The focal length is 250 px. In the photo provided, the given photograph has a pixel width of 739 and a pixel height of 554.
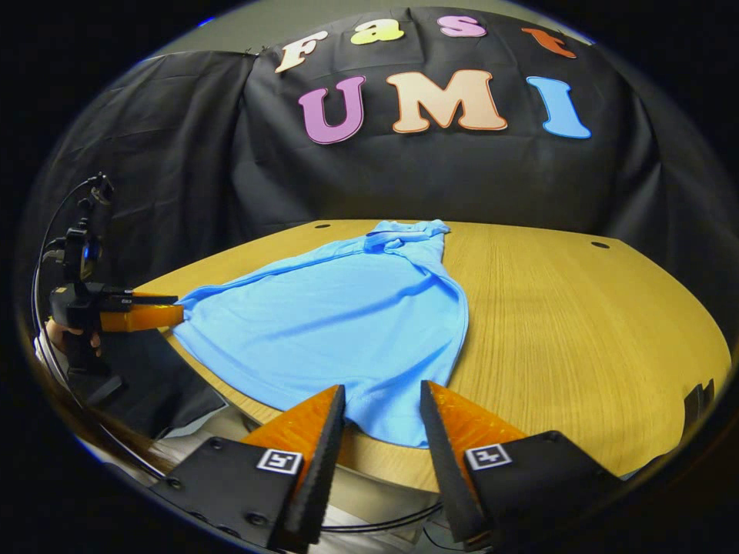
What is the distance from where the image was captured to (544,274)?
29.0cm

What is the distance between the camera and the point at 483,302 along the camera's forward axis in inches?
9.46

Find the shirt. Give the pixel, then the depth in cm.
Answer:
(344,323), 23.5 cm

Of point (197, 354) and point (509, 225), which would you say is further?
point (509, 225)

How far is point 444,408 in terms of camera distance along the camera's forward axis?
0.101 meters

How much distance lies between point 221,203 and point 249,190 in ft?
0.474

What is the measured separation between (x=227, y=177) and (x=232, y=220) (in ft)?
0.760

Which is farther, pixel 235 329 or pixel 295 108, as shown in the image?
pixel 295 108

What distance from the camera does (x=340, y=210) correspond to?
2.930 feet

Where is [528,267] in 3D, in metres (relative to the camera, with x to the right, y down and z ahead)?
(0.242, -0.019, 0.319)

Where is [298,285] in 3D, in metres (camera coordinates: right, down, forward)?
(-0.099, 0.012, 0.332)

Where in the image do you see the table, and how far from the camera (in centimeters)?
(583, 330), 16.3 centimeters

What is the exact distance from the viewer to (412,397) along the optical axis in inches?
5.43

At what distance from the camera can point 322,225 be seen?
32.54 inches

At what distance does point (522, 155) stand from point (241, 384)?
837 millimetres

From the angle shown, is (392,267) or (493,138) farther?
(493,138)

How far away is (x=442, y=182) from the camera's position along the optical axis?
27.32 inches

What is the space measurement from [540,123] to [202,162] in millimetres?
1218

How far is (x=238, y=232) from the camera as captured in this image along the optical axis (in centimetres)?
101.9
